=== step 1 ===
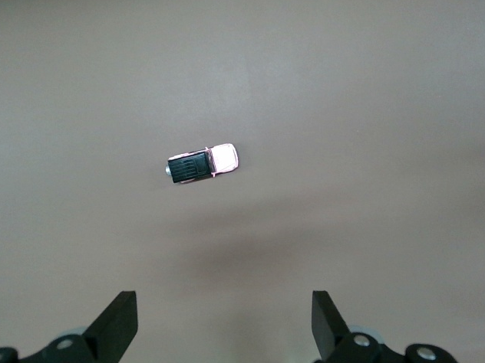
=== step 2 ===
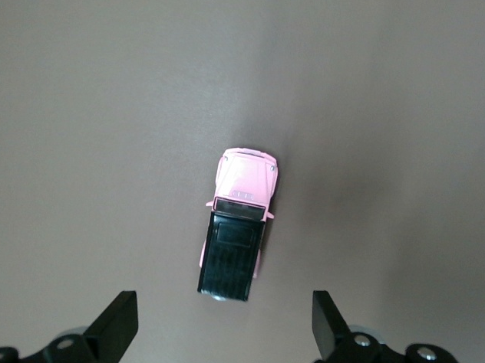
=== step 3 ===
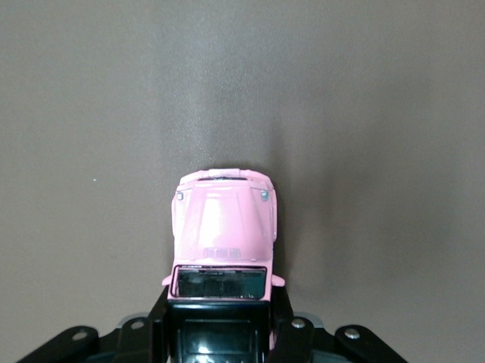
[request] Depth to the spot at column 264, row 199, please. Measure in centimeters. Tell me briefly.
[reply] Roughly 14.1 centimeters.
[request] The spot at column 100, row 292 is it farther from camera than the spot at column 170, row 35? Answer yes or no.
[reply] yes
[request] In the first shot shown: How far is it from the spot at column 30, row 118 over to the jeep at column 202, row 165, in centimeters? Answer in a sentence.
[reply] It comes to 34.1 centimeters.
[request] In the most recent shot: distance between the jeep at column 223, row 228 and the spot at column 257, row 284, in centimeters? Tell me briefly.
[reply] Roughly 2.8 centimeters in a straight line.
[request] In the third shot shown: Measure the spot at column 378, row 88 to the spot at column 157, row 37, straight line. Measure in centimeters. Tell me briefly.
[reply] About 11.6 centimeters, straight-line.
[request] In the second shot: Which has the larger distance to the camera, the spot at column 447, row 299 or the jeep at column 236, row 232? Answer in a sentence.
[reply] The more distant is the spot at column 447, row 299.
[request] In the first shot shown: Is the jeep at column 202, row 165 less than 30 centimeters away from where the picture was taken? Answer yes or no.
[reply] no
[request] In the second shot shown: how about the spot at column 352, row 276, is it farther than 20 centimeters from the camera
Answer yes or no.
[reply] yes
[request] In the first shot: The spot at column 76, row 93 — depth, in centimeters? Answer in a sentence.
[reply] That's 55.6 centimeters.
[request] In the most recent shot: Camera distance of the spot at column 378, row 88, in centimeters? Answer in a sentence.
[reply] The depth is 14.9 centimeters.
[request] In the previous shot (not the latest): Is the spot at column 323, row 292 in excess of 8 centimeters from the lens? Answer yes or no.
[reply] yes
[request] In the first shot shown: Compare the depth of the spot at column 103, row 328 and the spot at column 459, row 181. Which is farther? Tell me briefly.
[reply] Farther: the spot at column 459, row 181
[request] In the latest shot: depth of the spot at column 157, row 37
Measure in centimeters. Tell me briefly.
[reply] Maybe 15.6 centimeters.
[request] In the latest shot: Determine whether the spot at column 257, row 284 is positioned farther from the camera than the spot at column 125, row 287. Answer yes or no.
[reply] no
